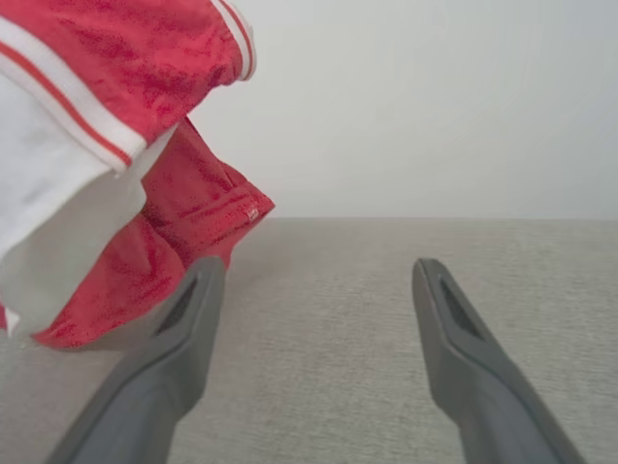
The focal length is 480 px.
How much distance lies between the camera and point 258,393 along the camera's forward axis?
0.789ft

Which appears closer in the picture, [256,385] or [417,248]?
[256,385]

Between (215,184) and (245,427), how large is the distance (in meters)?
0.124

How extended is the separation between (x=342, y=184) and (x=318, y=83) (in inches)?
4.83

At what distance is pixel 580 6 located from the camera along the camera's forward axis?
0.411m

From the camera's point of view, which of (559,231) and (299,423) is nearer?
(299,423)

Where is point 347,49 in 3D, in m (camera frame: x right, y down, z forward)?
(0.040, -0.190, 0.487)

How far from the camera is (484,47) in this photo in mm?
451

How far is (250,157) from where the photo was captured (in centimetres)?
58.3

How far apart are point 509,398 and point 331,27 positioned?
1.534 feet

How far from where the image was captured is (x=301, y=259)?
1.112 feet

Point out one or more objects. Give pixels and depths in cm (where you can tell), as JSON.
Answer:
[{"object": "garment", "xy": [81, 4]}, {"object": "pale wall", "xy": [517, 14], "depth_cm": 42.8}]

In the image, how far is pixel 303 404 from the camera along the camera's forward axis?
0.754 ft

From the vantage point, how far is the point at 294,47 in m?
0.500

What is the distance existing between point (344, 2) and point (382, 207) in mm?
232

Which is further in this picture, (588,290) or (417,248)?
(417,248)

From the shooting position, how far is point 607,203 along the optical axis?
0.494m

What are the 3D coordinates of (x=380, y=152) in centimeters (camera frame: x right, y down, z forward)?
(8.1, -8.9, 53.6)
